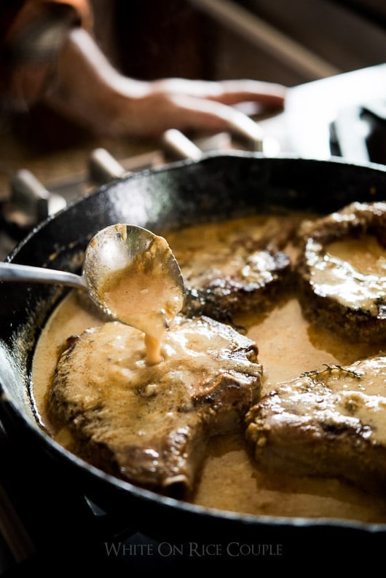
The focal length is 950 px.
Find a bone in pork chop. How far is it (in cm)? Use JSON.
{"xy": [154, 399], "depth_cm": 48.1}
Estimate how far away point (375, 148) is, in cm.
64.3
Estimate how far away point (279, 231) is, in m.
0.601
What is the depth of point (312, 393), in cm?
48.4
